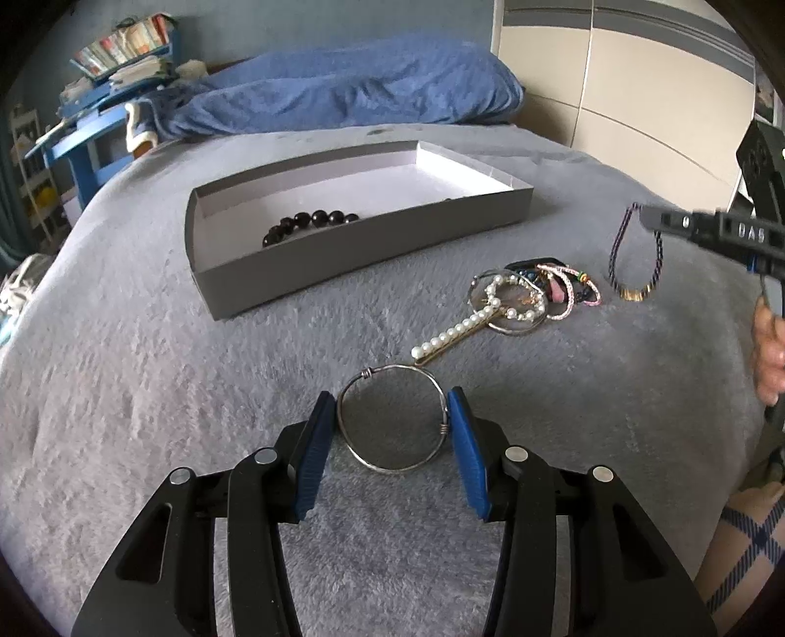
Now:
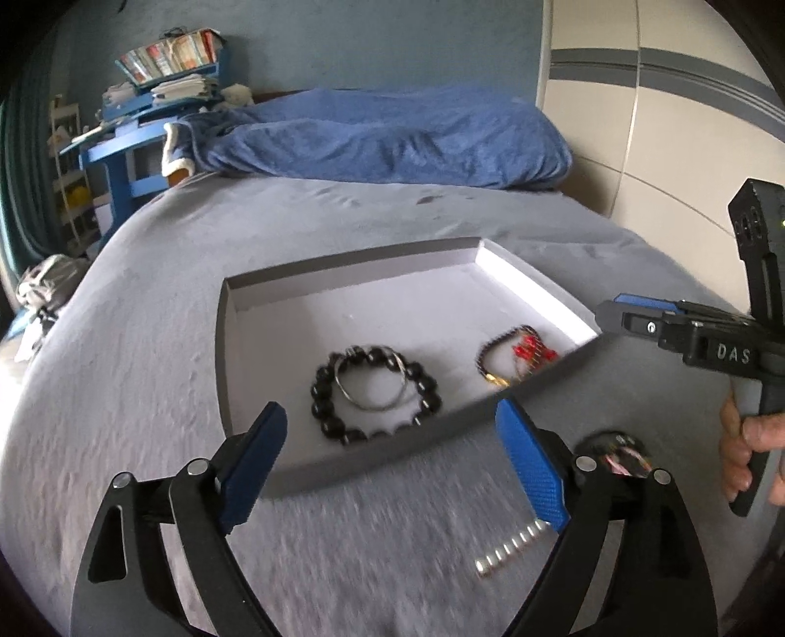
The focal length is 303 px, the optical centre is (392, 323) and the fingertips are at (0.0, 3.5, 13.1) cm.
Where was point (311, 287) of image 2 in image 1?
[267, 190]
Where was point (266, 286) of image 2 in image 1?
[228, 192]
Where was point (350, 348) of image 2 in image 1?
[298, 214]
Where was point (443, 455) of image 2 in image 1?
[377, 272]
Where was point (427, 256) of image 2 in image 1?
[370, 157]
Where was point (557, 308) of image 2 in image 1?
[487, 182]
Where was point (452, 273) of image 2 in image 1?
[393, 170]
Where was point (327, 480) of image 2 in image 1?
[272, 299]
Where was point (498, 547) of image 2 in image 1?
[432, 336]
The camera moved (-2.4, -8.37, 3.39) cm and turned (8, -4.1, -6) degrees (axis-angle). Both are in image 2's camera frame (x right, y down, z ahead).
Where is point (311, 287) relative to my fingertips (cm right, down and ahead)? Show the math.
Match in image 1: (267, 190)
Lens distortion: too large to triangulate
Depth ≈ 28.2 cm
Right of the camera ≈ -7.8 cm
Down from the camera ≈ -3.4 cm
Offset = (right, down, depth) - fingertips = (-7.8, -3.4, 28.2) - (0.0, 3.5, 13.1) = (-7.8, -6.9, 15.1) cm
Would closing now pinch that exact spot? no
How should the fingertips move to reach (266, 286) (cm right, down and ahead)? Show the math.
Match in image 1: (228, 192)
Lens distortion: too large to triangulate
Depth ≈ 25.9 cm
Right of the camera ≈ -11.6 cm
Down from the camera ≈ -3.4 cm
Offset = (right, down, depth) - fingertips = (-11.6, -3.4, 25.9) - (0.0, 3.5, 13.1) = (-11.6, -6.9, 12.8) cm
Would closing now pinch that exact spot? no
